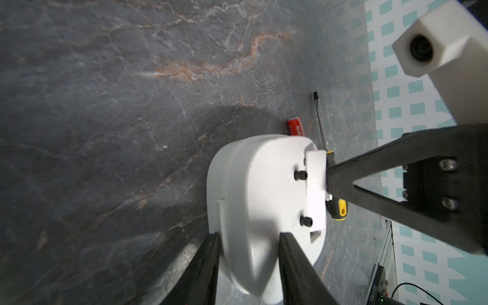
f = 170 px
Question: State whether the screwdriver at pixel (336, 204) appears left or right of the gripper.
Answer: Right

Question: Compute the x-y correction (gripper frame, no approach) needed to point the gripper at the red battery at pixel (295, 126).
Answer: Right: 5.1 cm, up: 2.8 cm

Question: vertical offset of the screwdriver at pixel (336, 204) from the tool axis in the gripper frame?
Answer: Down: 6.6 cm

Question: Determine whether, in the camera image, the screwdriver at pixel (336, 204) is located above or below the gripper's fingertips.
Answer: Above

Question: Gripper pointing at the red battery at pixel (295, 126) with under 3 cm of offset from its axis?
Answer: No

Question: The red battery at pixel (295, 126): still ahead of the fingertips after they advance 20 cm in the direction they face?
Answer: No

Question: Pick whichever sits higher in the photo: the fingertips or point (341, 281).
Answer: The fingertips

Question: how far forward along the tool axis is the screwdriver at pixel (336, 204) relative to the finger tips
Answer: About 9.7 cm

